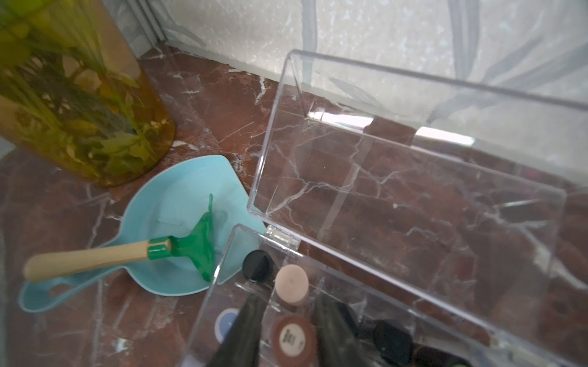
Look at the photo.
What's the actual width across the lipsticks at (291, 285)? 1.9 cm
